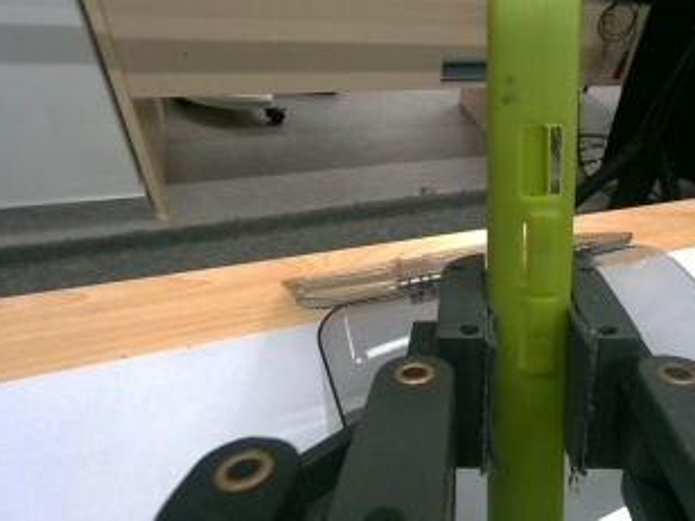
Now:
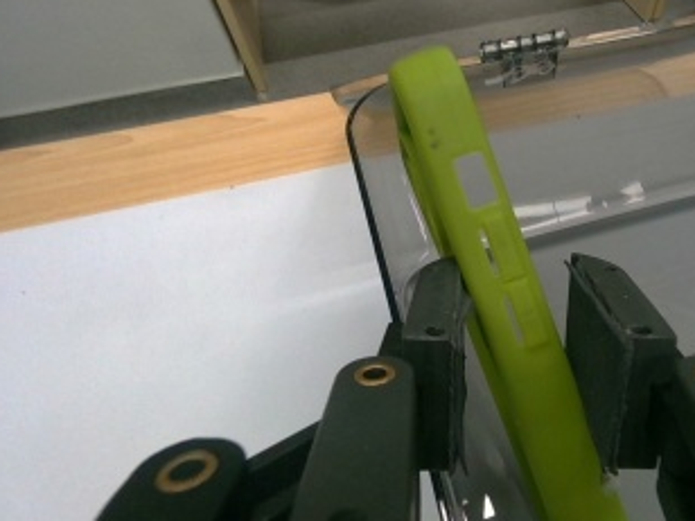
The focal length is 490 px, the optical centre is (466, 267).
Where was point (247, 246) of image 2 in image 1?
[204, 398]
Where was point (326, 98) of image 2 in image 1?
[265, 268]
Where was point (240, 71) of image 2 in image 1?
[141, 191]
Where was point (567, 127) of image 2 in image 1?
hidden
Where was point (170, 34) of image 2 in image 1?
[71, 155]
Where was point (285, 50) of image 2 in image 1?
[190, 173]
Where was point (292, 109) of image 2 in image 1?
[234, 274]
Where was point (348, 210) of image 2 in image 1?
[288, 367]
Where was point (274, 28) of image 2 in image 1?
[179, 151]
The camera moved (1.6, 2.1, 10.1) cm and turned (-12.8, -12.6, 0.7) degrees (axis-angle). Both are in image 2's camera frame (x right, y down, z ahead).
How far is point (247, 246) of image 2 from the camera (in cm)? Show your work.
Match in image 1: (204, 398)
Lens distortion: small
Without the rotation = (204, 398) rotated by (12.8, 12.6, -0.7) degrees = (337, 281)
Shift in x = 337 - 247 = 90 px
Pixels from centre = 337 - 466 = -129 px
Depth = (focal length × move right - pixels from centre × move ahead) / shift = (490 × 1.6 - (-129) × 10.1) / 90 = (784 - (-1302.9)) / 90 = 2086.9 / 90 = 23.2 cm
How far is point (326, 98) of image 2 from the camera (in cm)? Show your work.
Match in image 1: (265, 268)
Lens distortion: small
Without the rotation = (265, 268) rotated by (12.8, 12.6, -0.7) degrees = (379, 161)
Shift in y = 161 - 98 = 63 px
Pixels from centre = 161 - 267 = -106 px
Depth = (focal length × move down - pixels from centre × move ahead) / shift = (490 × 2.1 - (-106) × 10.1) / 63 = (1029 - (-1070.6)) / 63 = 2099.6 / 63 = 33.3 cm
